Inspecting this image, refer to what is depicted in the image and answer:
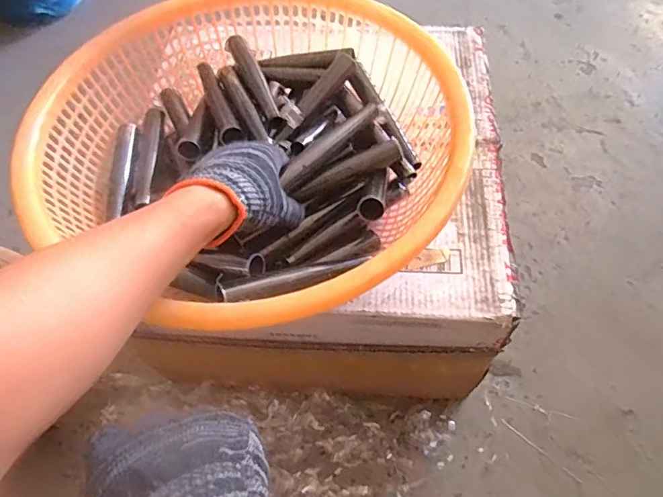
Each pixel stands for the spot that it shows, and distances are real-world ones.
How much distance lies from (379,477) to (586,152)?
69.7 cm

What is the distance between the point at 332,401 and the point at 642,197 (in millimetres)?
663

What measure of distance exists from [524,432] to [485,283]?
1.079 feet

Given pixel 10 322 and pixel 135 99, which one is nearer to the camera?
pixel 10 322

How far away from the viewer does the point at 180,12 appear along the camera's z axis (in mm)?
536

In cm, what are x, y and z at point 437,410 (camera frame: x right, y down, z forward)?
(15.3, 23.3, 69.4)

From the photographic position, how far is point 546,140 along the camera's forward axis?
935mm

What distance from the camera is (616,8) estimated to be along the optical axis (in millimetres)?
1097

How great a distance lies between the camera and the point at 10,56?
110.2 cm

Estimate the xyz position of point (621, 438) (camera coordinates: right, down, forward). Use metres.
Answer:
(0.407, 0.267, 0.674)

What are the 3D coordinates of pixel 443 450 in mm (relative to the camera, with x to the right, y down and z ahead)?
(155, 281, 667)

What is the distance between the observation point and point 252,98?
0.509 m

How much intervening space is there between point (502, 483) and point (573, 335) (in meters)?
0.252

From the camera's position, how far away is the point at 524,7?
1112mm

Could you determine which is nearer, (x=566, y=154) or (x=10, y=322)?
(x=10, y=322)

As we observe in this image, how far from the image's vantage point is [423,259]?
0.499 meters

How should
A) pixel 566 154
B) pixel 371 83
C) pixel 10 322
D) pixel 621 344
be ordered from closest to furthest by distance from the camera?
pixel 10 322 → pixel 371 83 → pixel 621 344 → pixel 566 154

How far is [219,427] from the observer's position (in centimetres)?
25.0

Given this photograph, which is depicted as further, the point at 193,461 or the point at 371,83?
the point at 371,83

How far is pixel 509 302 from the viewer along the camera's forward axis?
1.529ft

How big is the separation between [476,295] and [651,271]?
492mm

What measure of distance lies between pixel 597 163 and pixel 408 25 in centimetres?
60.7

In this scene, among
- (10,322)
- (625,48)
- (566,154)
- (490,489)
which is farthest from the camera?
(625,48)
